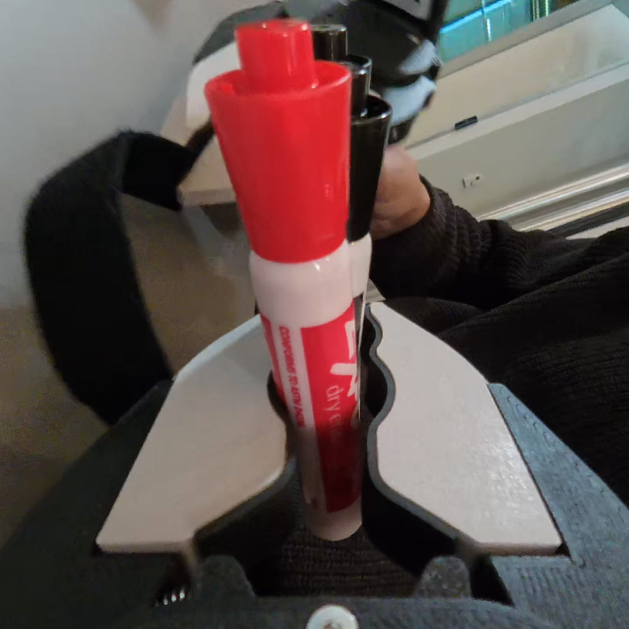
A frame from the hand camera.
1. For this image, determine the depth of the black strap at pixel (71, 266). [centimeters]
approx. 9.9 cm
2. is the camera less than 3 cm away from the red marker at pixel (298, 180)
no
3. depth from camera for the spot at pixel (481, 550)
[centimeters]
approx. 6.0 cm
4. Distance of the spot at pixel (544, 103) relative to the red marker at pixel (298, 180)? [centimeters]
approx. 330.5 cm
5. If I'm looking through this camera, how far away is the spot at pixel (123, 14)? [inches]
approx. 8.5 in
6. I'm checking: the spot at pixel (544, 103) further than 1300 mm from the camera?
yes
